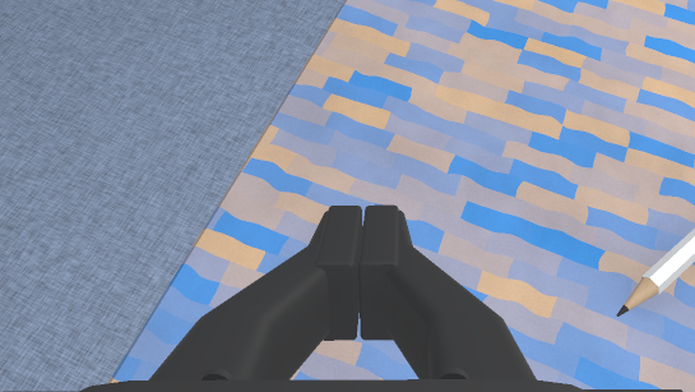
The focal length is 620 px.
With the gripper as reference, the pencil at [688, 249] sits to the right.
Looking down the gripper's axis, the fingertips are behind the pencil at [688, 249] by 11 centimetres.
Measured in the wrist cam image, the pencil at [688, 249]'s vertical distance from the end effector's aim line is 6 centimetres down.
